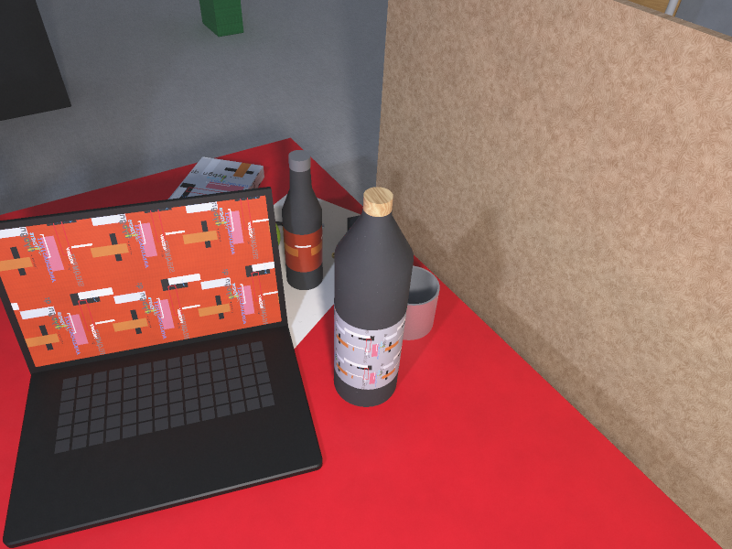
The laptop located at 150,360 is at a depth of 75.8 centimeters.
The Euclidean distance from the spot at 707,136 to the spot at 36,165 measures 242.9 centimeters.
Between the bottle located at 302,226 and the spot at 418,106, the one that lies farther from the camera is the spot at 418,106.
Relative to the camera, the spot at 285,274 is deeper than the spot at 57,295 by 21.7 centimeters.
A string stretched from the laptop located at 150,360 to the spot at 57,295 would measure 14.6 centimeters.
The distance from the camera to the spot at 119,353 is 75.9 centimeters.
